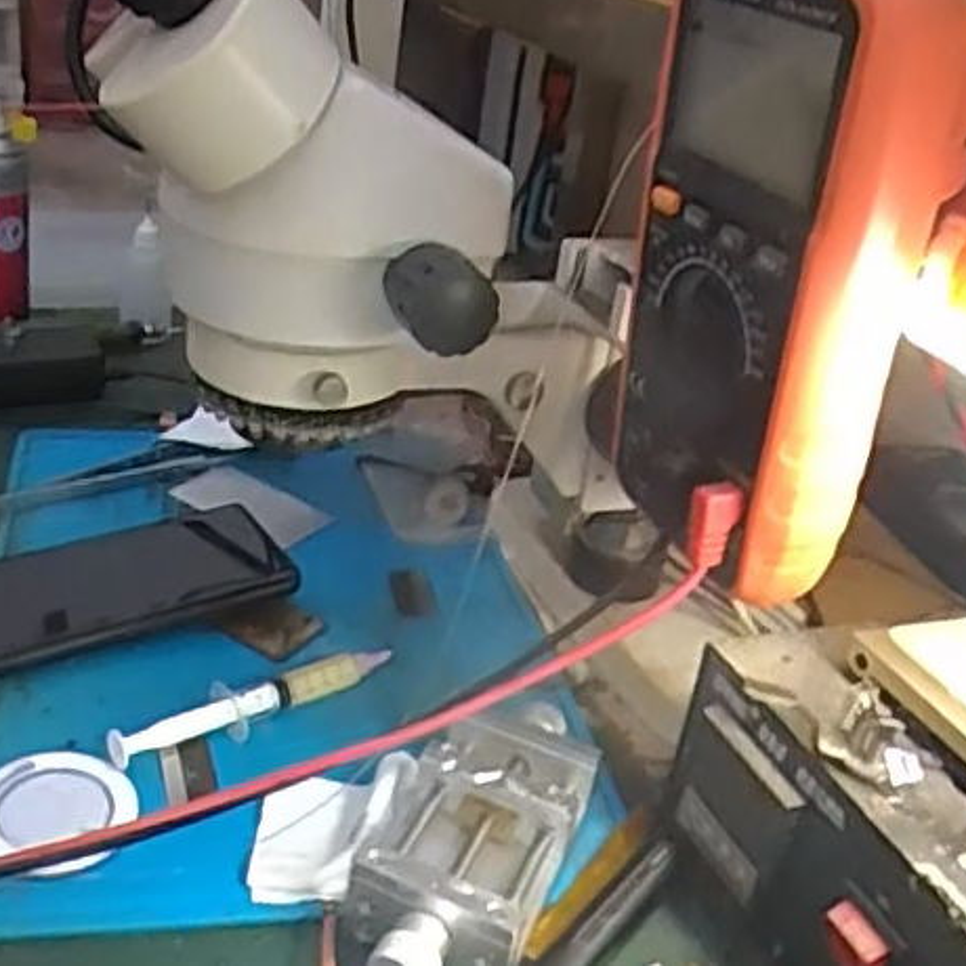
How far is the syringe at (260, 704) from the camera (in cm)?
48.7
